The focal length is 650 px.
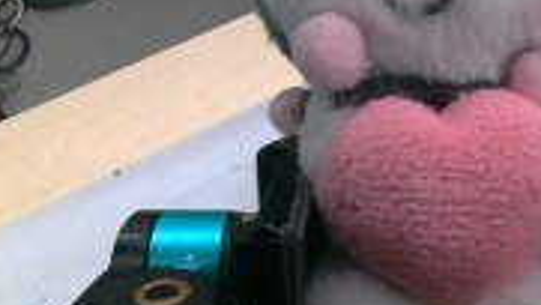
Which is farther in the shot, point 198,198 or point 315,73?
point 198,198

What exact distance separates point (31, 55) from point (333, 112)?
4.439 feet

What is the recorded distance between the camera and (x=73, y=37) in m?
1.342

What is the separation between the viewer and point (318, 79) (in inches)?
2.62

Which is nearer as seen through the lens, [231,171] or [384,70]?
[384,70]

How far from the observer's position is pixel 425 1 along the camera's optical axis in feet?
0.204

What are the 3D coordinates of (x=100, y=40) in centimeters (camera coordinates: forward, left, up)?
(132.8, 32.5, 21.9)

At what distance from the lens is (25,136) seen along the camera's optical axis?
383 millimetres

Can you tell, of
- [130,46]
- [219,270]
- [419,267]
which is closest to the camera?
[419,267]

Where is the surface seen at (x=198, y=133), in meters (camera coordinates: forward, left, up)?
(0.344, 0.035, 0.010)

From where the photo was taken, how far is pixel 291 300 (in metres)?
0.073

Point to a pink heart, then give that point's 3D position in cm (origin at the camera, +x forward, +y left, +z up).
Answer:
[443,201], at (5.7, -1.6, -0.4)

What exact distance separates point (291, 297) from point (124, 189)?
0.268 metres

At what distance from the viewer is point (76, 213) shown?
32.7 cm

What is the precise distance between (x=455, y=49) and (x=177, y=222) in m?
0.045

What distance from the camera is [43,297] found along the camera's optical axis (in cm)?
30.4

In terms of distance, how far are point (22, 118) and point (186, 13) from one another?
0.988 metres

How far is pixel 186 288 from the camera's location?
0.077m
